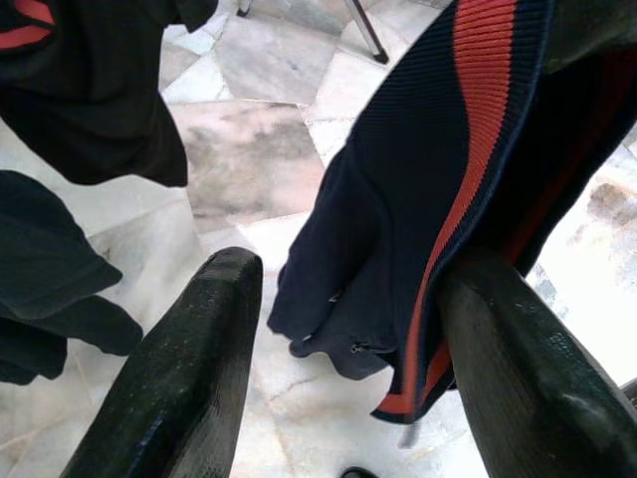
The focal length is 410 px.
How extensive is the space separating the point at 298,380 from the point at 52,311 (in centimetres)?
46.2

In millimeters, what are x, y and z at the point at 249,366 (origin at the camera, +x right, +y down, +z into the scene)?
(-15, 27, 85)

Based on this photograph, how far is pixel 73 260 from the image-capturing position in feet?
1.211

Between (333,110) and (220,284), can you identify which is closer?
(220,284)

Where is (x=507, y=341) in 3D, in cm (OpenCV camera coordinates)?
(3.0, 1.6, 6.5)

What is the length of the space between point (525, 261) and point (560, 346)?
42mm

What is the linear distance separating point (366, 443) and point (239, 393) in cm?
71.8

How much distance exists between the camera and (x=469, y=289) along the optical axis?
0.077m

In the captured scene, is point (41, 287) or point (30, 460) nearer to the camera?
point (41, 287)

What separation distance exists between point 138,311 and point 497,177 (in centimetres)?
85.1

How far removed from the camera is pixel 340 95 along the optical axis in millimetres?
976

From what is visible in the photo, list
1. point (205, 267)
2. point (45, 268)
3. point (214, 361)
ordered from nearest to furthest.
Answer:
1. point (214, 361)
2. point (205, 267)
3. point (45, 268)

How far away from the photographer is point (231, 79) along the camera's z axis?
1013 millimetres

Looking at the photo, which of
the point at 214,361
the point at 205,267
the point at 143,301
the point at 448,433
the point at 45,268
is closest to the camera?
the point at 214,361

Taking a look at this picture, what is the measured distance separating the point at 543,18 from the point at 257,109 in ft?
3.203

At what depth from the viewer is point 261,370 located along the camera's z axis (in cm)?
75.8

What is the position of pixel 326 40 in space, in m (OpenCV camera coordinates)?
(0.015, -0.513, 1.040)

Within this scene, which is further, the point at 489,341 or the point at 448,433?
the point at 448,433

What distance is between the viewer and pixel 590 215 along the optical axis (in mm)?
845

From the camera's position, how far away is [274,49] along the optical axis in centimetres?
104.0

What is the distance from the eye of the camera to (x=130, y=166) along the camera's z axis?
2.053 ft

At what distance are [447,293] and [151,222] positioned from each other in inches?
34.97

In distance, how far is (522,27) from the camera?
63mm
